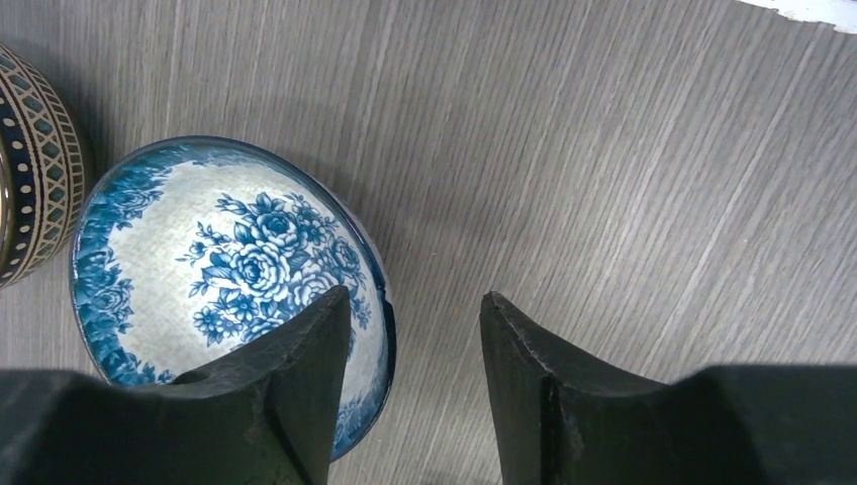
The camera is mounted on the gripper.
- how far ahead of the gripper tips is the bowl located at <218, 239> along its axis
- About 3.1 centimetres.
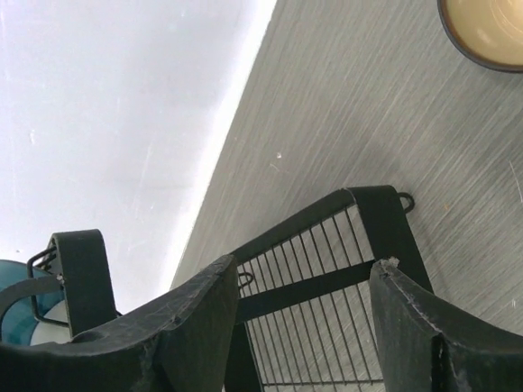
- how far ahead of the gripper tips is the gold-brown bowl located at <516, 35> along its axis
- About 13.2 centimetres.
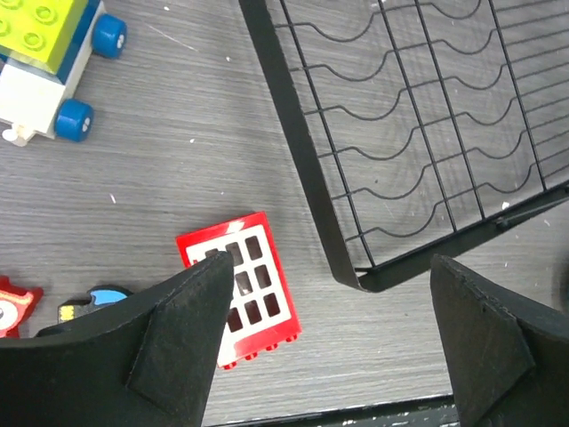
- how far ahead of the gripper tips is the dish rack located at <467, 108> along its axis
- About 25.4 centimetres.
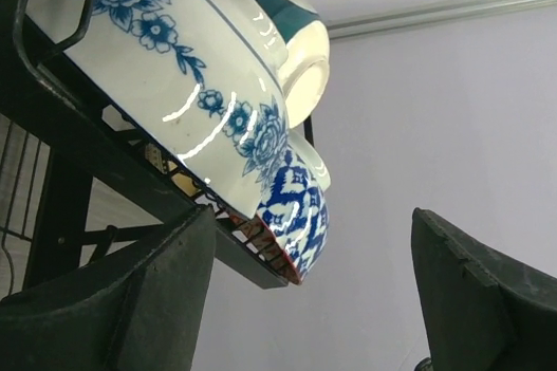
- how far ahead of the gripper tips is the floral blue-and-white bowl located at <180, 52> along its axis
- About 2.6 centimetres.
